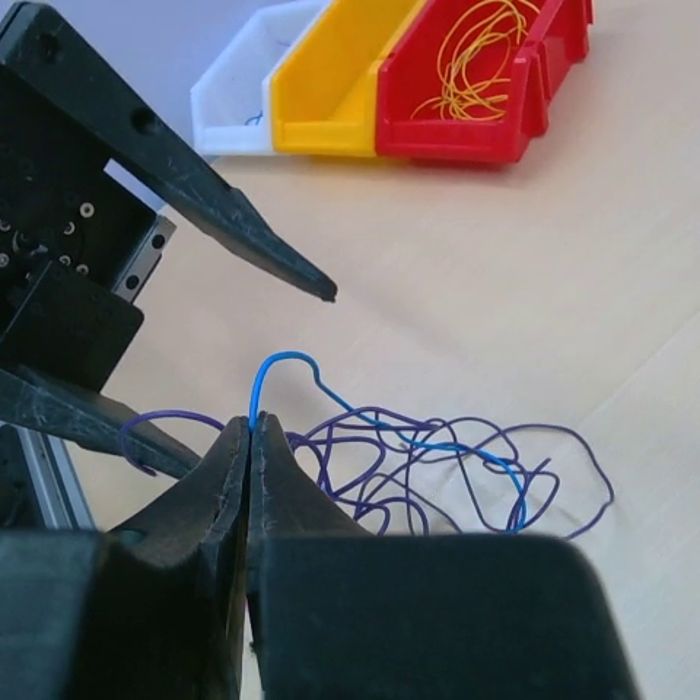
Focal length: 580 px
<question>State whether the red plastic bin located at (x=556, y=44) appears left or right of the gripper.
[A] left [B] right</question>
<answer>[B]</answer>
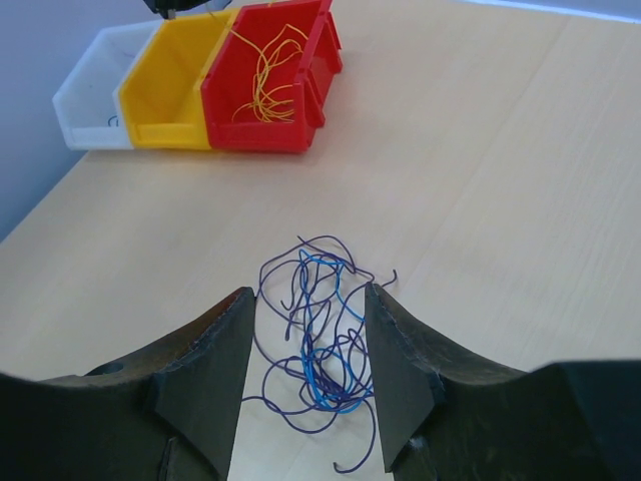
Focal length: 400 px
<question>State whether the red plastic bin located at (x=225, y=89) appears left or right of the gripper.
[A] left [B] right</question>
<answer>[A]</answer>
